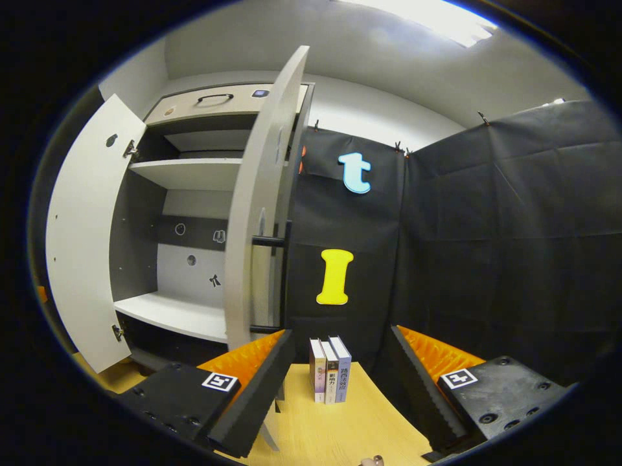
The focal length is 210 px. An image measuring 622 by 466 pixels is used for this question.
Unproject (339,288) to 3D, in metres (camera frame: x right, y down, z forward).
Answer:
(0.138, 0.322, 1.005)

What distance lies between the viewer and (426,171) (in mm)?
980

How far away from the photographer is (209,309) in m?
0.535

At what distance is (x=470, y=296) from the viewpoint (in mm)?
621

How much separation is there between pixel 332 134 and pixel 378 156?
1.039 feet

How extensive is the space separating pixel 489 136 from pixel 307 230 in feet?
3.440

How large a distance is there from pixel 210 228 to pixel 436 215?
3.220 feet

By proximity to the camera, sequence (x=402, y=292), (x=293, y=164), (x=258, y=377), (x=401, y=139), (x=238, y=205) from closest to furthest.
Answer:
(x=258, y=377), (x=238, y=205), (x=293, y=164), (x=402, y=292), (x=401, y=139)

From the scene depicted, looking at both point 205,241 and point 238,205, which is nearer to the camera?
point 238,205

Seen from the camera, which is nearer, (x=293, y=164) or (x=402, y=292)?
(x=293, y=164)

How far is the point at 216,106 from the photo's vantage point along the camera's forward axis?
0.420 metres

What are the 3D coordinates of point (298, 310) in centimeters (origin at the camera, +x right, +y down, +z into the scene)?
(-7.1, 43.7, 96.0)

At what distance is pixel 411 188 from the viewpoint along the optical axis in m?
1.081

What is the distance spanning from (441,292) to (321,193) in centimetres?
80.7

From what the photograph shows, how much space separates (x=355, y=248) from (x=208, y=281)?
722 mm

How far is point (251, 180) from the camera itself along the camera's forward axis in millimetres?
152

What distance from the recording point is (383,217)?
3.543ft

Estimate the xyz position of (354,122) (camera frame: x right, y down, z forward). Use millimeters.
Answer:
(266, -854, 1200)

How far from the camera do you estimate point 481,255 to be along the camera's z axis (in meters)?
0.615

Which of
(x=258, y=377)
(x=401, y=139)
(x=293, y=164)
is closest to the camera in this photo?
(x=258, y=377)

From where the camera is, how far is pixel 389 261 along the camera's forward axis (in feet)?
3.464

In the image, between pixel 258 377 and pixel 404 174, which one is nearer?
pixel 258 377

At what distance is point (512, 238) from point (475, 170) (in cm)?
39.4
